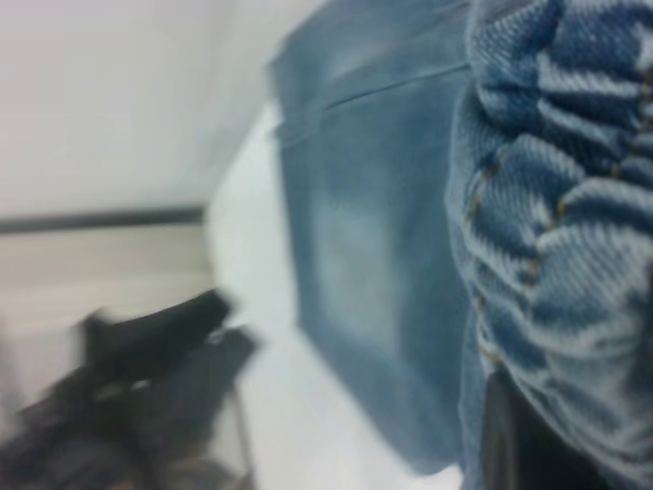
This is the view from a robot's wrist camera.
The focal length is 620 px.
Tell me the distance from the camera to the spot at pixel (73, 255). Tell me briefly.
1044 mm, roughly.

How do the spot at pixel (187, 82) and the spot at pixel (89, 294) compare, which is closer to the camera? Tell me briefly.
The spot at pixel (187, 82) is nearer the lens.

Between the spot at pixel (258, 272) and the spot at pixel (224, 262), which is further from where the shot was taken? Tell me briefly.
The spot at pixel (224, 262) is the more distant one.

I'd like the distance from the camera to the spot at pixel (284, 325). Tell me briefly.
Close to 713 mm.

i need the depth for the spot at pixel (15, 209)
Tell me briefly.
Approximately 998 mm.

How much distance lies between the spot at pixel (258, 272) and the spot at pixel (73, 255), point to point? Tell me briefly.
My estimate is 414 mm.

